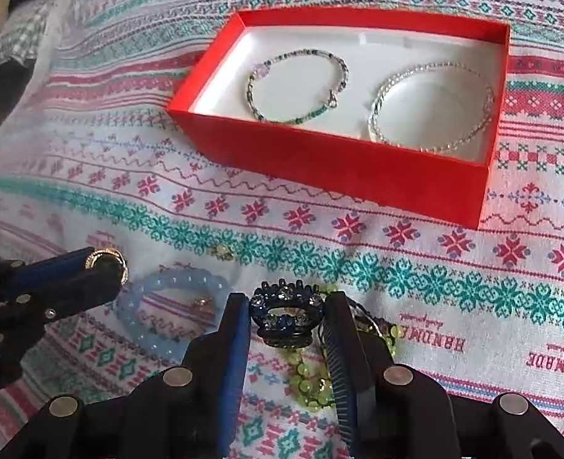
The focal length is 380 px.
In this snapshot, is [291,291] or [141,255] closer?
[291,291]

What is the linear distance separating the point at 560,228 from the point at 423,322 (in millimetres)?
84

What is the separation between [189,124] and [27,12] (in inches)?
37.94

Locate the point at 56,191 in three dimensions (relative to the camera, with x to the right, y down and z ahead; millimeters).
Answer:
(-188, -29, 278)

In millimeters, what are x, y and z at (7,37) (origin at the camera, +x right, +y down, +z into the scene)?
(-753, -503, 743)

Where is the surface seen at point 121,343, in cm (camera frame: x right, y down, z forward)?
(-9.8, 7.1, 21.4)

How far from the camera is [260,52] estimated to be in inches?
9.06

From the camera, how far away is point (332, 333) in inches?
3.82

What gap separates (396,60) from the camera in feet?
0.615

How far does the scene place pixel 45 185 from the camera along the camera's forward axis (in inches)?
11.34

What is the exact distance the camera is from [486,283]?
157 millimetres

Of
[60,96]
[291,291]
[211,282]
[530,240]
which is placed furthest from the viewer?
[60,96]

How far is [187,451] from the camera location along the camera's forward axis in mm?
64

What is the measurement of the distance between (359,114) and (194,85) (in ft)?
0.346

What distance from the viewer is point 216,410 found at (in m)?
0.071

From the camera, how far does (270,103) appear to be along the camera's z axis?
0.689ft

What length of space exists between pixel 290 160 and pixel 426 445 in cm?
16.3

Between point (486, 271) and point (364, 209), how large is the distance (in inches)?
2.84

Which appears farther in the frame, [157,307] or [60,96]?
[60,96]

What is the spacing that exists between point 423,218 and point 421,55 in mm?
88

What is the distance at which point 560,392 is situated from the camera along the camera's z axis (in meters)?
0.124

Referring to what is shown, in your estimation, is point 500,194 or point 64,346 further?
point 64,346

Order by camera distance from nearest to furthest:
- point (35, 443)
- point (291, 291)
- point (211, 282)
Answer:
1. point (35, 443)
2. point (291, 291)
3. point (211, 282)
